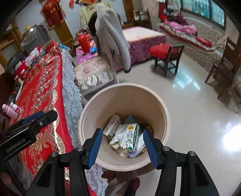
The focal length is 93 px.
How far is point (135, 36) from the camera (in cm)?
115.7
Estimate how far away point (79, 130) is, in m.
0.258
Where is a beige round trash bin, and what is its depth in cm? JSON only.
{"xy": [93, 108], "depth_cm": 32.2}
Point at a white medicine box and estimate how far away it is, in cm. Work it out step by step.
Location: (112, 126)
Edge pixels: (106, 136), (119, 116)
Size in the image = sqrt((119 - 106)^2 + (136 - 116)^2) = 24 px
Actual size: about 10.6 cm
Depth = focal length * actual size / size in the image = 93 * 10.6 / 24 = 41.1 cm
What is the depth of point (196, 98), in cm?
94.4
